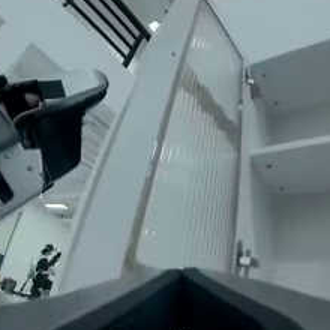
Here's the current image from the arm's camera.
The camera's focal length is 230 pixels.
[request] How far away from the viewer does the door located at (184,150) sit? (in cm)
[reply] 28.7 cm
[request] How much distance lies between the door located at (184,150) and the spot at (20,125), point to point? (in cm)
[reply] 18.7 cm
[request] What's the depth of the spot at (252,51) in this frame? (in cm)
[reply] 101.4 cm
